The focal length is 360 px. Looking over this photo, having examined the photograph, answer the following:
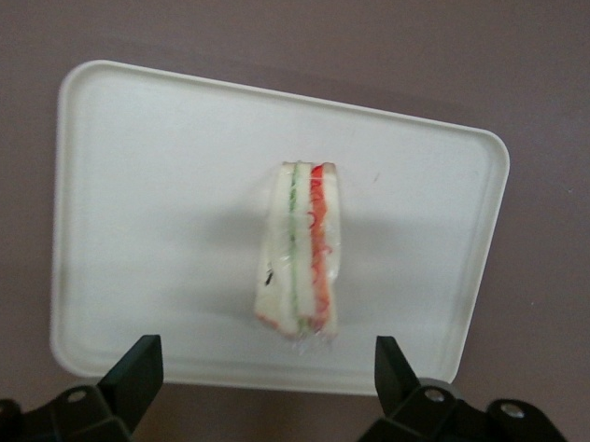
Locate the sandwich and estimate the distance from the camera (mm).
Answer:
(302, 262), 284 mm

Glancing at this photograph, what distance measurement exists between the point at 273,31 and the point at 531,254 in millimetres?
321

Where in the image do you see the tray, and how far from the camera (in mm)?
(136, 183), 302 mm

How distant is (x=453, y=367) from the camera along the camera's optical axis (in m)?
0.366

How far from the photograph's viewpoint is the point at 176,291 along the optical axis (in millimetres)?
321

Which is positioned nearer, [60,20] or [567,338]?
[60,20]

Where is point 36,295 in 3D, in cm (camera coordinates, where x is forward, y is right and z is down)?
(30.9, -22.1, 6.4)

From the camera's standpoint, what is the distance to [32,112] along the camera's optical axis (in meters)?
0.285

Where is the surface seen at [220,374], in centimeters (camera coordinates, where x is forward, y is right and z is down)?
(34.0, -7.0, 14.5)

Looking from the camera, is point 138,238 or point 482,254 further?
point 482,254

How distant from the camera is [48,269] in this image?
1.005 feet

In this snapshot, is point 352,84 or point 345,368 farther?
point 345,368

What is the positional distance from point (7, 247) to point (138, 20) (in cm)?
21.4

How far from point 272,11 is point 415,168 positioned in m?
0.179

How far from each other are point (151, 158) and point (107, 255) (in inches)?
3.58

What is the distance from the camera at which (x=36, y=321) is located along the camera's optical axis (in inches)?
12.31

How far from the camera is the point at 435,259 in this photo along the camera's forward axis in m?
0.344

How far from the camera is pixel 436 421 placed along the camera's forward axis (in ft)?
0.302

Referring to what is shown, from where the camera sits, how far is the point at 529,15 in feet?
1.033
